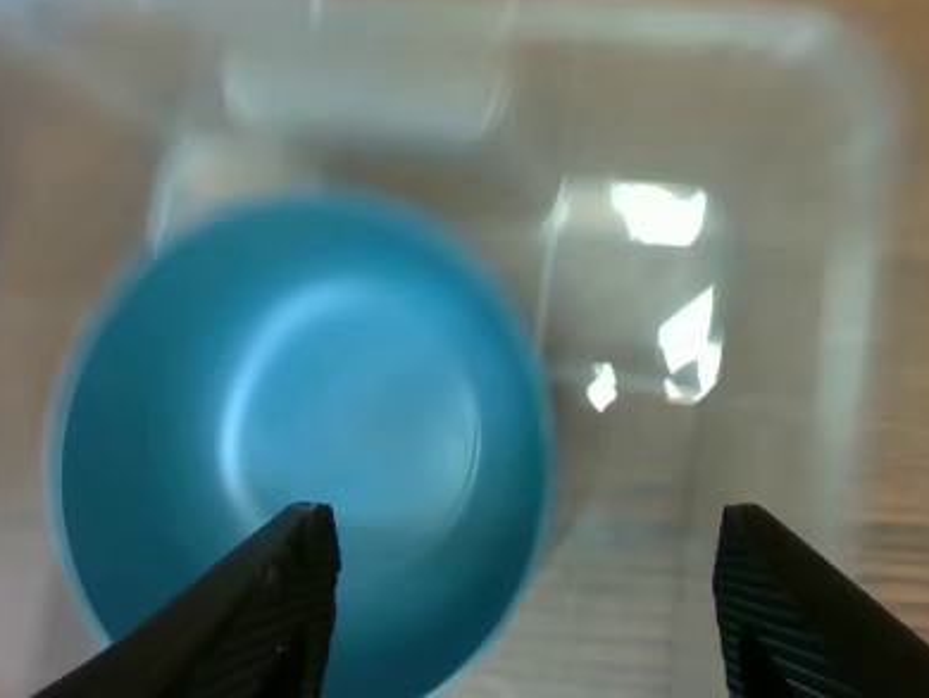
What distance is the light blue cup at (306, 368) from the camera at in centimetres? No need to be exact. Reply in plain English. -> Approximately 30 cm.
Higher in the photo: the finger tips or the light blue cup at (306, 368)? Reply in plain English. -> In the photo, the light blue cup at (306, 368) appears higher than the finger tips.
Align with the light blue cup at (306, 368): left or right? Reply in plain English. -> Left.
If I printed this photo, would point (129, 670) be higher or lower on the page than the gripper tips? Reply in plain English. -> Point (129, 670) is lower in the photo.
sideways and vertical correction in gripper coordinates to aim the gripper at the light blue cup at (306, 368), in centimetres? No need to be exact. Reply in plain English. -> Go 8 cm left and 9 cm down.
